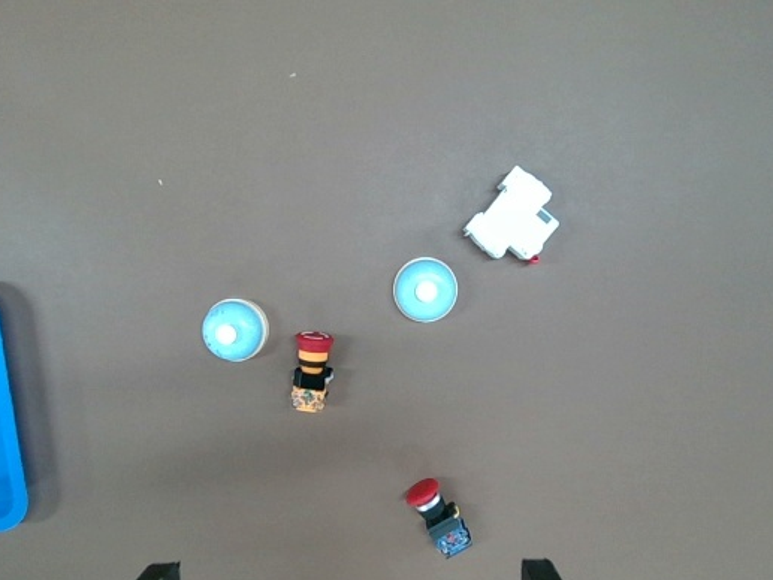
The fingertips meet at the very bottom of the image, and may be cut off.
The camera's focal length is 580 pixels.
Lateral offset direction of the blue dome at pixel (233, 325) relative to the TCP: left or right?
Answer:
Left.
